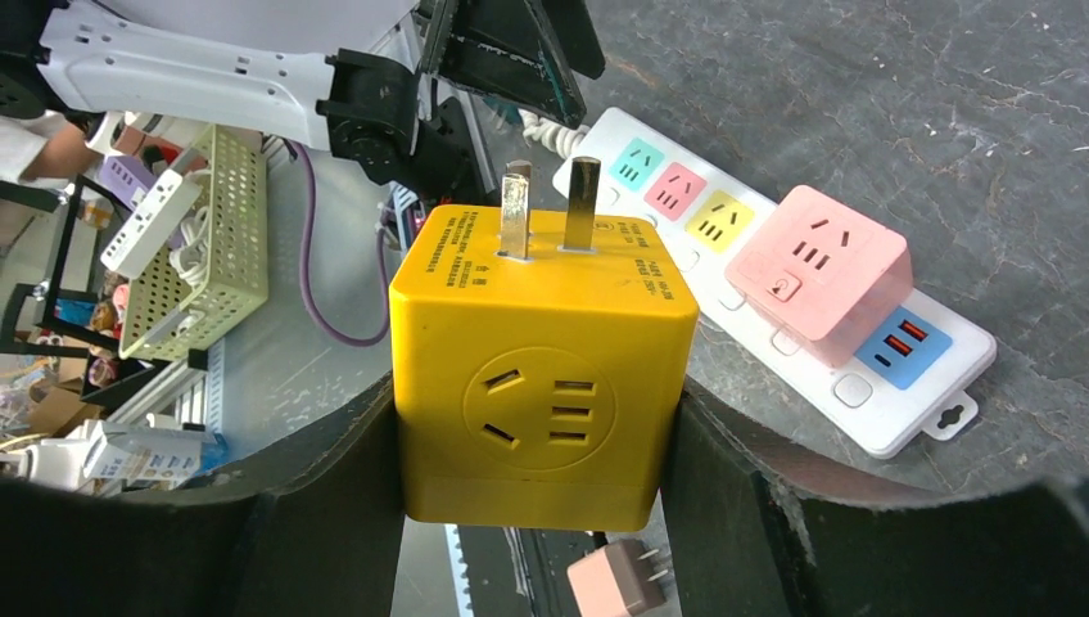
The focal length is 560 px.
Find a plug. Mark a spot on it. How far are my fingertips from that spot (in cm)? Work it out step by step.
Where the fingertips would meet: at (535, 373), depth ≈ 15.0 cm
Plug: at (540, 386), depth ≈ 10.9 cm
Ahead = object depth − fingertip depth = 10.9 − 15.0 = -4.1 cm
Right of the fingertips ≈ 0.1 cm
Down from the fingertips ≈ -0.2 cm
Straight-line distance = √(ahead² + right² + down²) = √((-4.1)² + 0.1² + (-0.2)²) = 4.1 cm
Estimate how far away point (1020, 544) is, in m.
0.039
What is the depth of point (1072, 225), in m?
0.275
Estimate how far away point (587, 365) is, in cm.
10.7
